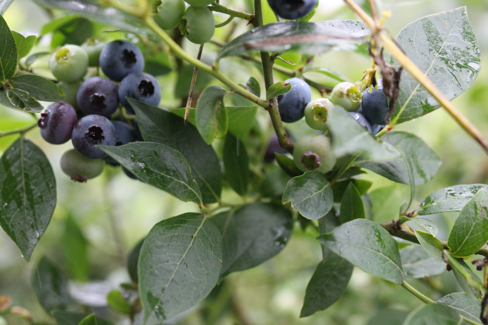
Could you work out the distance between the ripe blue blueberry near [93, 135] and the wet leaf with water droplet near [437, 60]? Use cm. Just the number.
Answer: 12.2
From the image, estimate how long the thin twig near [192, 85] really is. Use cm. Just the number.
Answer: 2.7
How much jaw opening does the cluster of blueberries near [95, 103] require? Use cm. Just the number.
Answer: 4.0
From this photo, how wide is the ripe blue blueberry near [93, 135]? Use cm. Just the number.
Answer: 1.6
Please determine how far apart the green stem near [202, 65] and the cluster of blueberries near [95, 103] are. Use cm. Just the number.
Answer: 5.6
